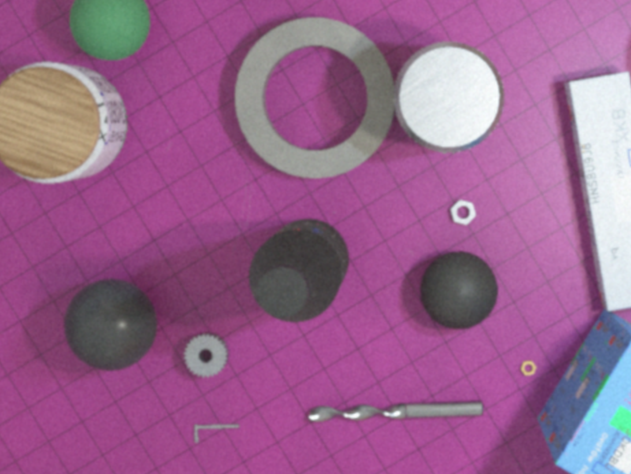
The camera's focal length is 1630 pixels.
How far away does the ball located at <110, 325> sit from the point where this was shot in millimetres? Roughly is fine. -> about 1153mm
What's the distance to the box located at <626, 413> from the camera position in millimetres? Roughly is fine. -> about 1037mm
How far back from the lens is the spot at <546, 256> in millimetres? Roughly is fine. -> about 1196mm
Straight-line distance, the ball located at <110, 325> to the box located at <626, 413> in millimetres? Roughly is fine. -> about 366mm
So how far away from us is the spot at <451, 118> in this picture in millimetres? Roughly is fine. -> about 1084mm
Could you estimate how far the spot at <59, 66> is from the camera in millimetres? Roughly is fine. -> about 1126mm
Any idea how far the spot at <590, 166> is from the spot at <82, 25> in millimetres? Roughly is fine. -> about 371mm
